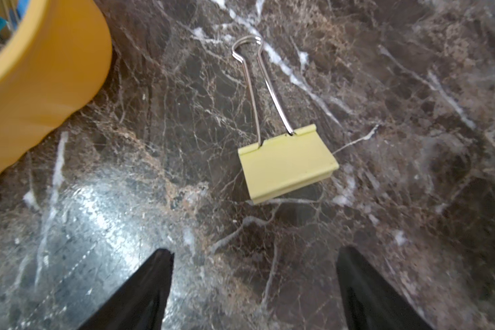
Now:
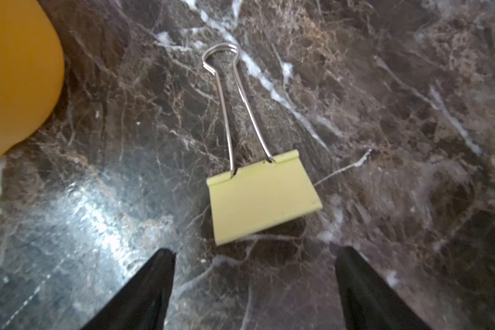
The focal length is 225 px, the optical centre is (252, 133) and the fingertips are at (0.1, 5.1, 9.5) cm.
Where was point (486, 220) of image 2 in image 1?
[482, 186]
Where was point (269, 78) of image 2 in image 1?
[288, 64]
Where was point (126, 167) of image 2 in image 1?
[168, 141]
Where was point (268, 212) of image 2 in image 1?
[293, 173]
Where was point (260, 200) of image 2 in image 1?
[285, 165]
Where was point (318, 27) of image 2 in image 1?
[329, 21]
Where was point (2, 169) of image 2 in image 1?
[65, 143]
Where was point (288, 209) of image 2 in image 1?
[309, 170]
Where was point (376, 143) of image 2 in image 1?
[382, 119]
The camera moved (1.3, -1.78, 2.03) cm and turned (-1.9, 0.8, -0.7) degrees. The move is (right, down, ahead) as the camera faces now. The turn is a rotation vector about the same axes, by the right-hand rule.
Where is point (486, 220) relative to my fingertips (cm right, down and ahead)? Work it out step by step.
In image 1: (482, 186)
Lens distortion: small
Corrected for the turn = (482, 186) rotated by (1.9, -0.8, 0.7) degrees = (473, 180)
Disparity in y = 180 − 220 = -40 px
Pixels from centre = 180 − 133 = 47 px
Depth = (focal length × move down − pixels from centre × move ahead) / disparity = (225 × (-1.78) − 47 × 2.03) / (-40) = (-400.5 − 95.41) / (-40) = -495.91 / (-40) = 12.4 cm
Right of the camera ≈ 13.0 cm
Down from the camera ≈ 4.5 cm
Offset = (right, down, depth) − fingertips = (13.0, 4.5, 12.4) − (0.1, 5.1, 9.5) = (12.9, -0.6, 2.9) cm
Between the fingers? no
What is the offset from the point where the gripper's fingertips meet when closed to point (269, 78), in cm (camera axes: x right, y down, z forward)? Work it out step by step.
In image 1: (288, 64)
Lens distortion: small, but non-square pixels can throw off triangulation
Estimated depth ≈ 12.9 cm
Right of the camera ≈ 1.0 cm
Down from the camera ≈ -3.0 cm
Offset = (right, down, depth) − fingertips = (1.0, -3.0, 12.9) − (0.1, 5.1, 9.5) = (0.9, -8.1, 3.4) cm
Between the fingers? no
